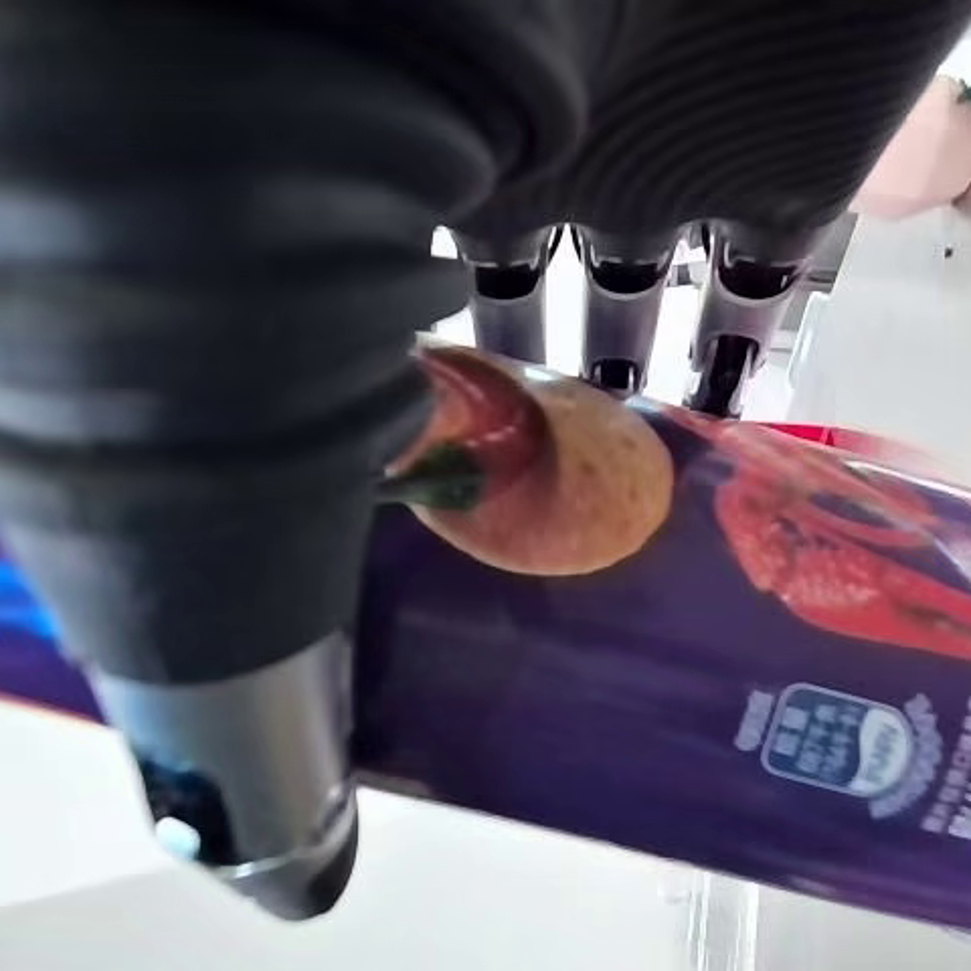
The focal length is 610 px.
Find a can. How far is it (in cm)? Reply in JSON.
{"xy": [860, 682], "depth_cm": 9.2}
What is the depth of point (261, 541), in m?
0.061
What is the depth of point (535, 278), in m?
0.123
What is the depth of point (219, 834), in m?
0.078
